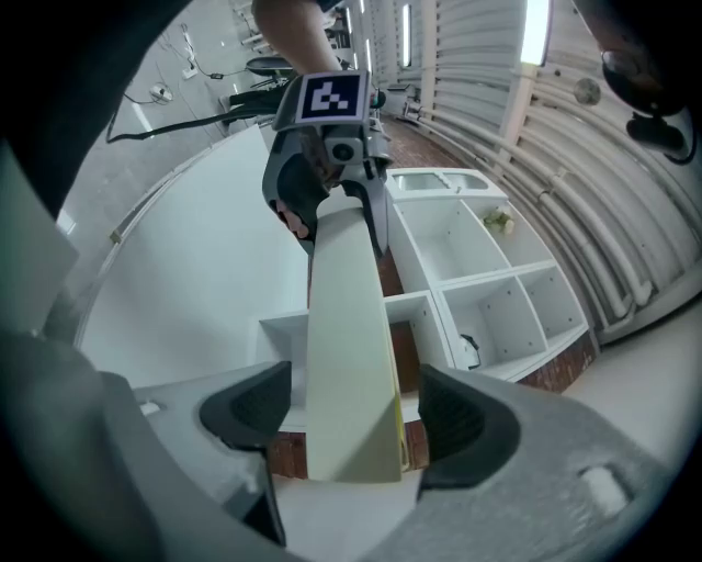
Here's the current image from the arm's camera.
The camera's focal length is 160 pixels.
Tell me which of the point at x=397, y=152 and the point at x=364, y=135 sits nearer to the lens.
Answer: point at x=364, y=135
Pick the nearer of the point at x=320, y=372 and the point at x=284, y=255.
Answer: point at x=320, y=372
Would the point at x=443, y=232 be more than 30 cm from the camera in this shot?
Answer: yes
